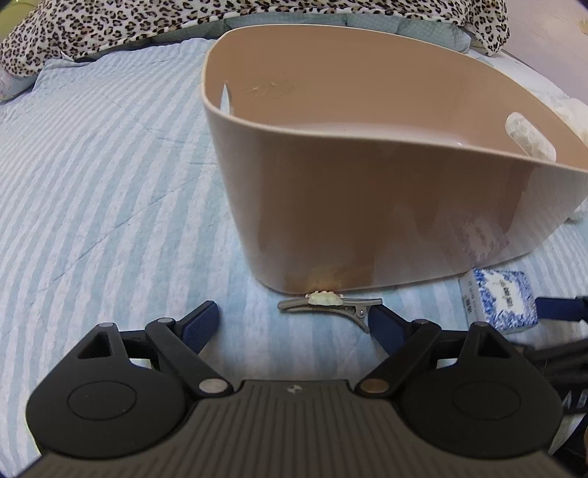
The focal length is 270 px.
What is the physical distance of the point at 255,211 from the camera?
0.331ft

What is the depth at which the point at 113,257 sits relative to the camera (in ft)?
0.533

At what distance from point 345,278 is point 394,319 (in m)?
0.038

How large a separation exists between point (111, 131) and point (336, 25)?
0.607m

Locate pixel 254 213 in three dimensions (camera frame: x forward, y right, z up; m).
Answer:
(0.102, -0.016, 0.010)

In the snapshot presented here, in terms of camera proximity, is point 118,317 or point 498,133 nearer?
point 118,317

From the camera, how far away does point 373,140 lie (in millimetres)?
66

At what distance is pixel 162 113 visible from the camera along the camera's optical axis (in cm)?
27.7

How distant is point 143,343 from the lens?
8.5 cm

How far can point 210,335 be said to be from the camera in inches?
5.06

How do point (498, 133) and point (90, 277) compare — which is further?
point (498, 133)

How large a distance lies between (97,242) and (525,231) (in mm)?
297

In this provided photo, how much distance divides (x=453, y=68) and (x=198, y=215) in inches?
11.70

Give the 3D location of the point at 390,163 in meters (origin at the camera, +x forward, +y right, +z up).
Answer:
(0.073, 0.027, 0.022)

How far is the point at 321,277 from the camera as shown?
0.449ft

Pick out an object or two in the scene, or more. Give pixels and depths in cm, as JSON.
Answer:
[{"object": "hair clip", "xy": [329, 305], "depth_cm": 15.2}, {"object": "tan basket", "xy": [386, 206], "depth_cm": 9.1}, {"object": "striped bedspread", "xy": [110, 191], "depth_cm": 19.8}]

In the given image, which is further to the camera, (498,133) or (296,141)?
(498,133)

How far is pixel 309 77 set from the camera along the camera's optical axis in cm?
22.4
